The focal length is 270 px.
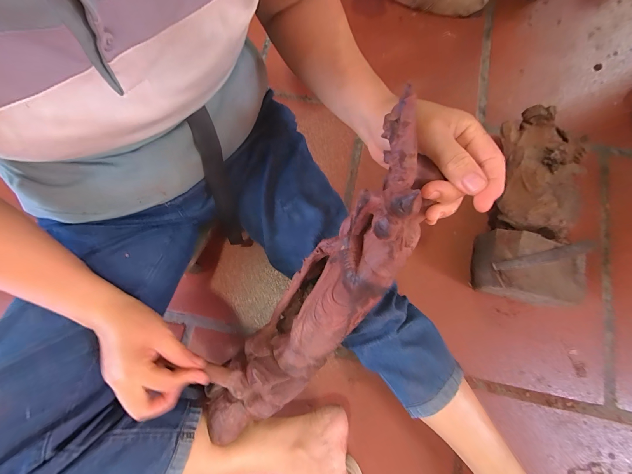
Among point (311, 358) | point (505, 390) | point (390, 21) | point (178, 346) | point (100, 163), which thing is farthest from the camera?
point (390, 21)

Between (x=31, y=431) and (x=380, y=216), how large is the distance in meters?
0.41

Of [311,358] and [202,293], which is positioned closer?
[311,358]

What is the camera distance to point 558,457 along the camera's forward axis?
0.45 m

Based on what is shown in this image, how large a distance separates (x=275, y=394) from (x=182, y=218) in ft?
0.88

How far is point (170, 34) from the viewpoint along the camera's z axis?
0.19 meters

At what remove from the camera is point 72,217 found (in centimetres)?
32.5

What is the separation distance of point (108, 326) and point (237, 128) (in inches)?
10.34

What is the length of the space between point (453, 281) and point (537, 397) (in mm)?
235

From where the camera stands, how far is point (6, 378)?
274 millimetres

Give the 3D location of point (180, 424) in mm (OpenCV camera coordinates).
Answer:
(-170, 235, 340)

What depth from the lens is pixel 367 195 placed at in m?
0.23

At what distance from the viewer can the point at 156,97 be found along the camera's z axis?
215mm

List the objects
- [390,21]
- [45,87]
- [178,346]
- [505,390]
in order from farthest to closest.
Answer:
[390,21]
[505,390]
[178,346]
[45,87]

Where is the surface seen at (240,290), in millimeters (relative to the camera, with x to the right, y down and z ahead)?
(-146, 103, 524)

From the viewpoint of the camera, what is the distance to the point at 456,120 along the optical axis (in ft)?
0.69

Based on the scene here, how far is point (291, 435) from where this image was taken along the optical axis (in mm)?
385

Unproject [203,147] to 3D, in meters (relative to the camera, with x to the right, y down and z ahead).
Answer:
(-0.124, -0.099, 0.297)

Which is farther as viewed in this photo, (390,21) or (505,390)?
(390,21)

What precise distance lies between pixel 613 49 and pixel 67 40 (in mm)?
1002

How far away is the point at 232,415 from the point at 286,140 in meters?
0.38

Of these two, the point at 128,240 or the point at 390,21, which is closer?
the point at 128,240

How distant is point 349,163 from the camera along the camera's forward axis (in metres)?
0.58
